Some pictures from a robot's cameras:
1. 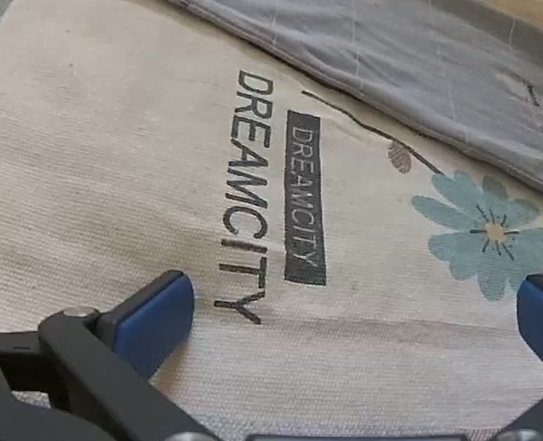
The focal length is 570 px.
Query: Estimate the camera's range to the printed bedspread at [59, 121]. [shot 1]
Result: around 6.8 inches
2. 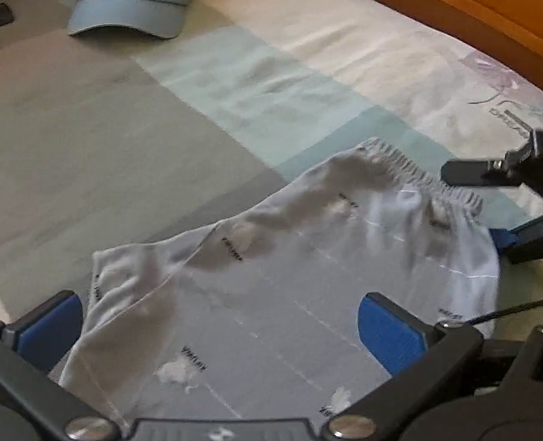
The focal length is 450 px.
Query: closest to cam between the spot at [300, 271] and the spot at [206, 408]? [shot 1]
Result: the spot at [206, 408]
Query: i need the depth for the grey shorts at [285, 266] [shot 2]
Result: around 12.4 inches
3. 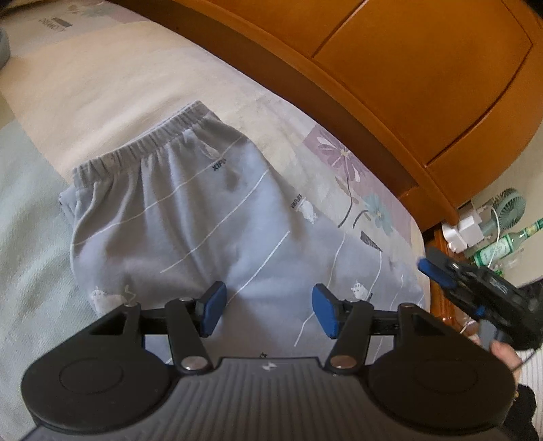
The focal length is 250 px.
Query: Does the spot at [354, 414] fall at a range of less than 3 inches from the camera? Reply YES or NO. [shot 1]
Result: NO
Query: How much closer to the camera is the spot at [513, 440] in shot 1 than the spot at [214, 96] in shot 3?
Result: 8.7 inches
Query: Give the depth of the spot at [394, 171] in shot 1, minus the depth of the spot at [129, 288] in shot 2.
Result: -2.0 inches
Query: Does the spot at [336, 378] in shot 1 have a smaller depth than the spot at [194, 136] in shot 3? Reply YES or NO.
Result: YES
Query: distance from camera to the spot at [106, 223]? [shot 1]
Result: around 6.3 inches
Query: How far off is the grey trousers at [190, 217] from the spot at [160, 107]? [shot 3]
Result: around 6.0 inches
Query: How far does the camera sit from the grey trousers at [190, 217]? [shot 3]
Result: around 6.4 inches
